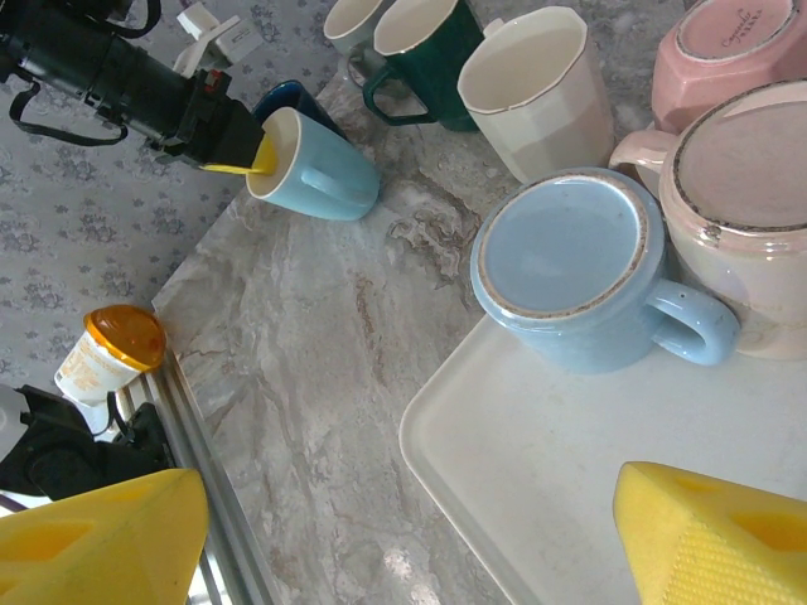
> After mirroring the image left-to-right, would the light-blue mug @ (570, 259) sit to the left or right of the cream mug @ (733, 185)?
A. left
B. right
B
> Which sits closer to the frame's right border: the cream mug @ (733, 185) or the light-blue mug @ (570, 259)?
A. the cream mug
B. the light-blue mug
A
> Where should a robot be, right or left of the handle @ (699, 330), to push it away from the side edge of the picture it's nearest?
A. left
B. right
B
